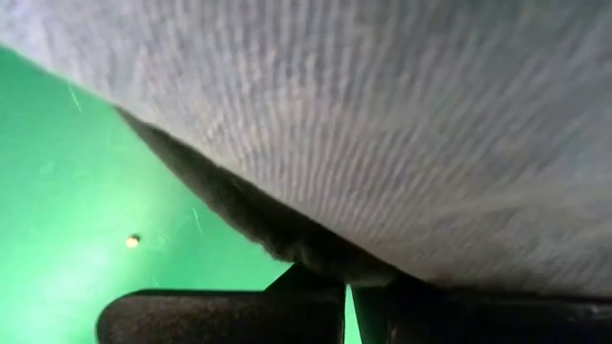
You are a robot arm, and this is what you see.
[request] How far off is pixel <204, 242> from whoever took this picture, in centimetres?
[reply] The distance from the camera to pixel <204, 242> is 12.7 centimetres.
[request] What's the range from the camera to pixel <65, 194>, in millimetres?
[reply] Looking through the camera, pixel <65, 194> is about 115 millimetres away.
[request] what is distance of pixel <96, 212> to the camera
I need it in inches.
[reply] Relative to the camera, pixel <96, 212> sits at a depth of 4.7 inches.
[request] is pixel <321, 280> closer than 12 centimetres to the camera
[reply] yes
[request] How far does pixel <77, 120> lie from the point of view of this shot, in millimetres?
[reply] The distance between the lens and pixel <77, 120> is 107 millimetres.
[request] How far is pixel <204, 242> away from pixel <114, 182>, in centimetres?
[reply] A straight line from pixel <204, 242> to pixel <114, 182> would be 4.1 centimetres long.
